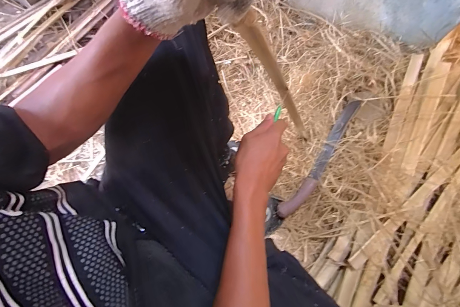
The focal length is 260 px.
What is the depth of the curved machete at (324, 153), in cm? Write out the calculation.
Endpoints: (361, 102), (281, 219)
Physical span ≈ 39.7 cm
Span in pixels = √((361 − 281)² + (219 − 102)²) = 142 px
Distance from the camera = focal length × physical span / span in pixels = 260 × 39.7 / 142 = 72.7 cm
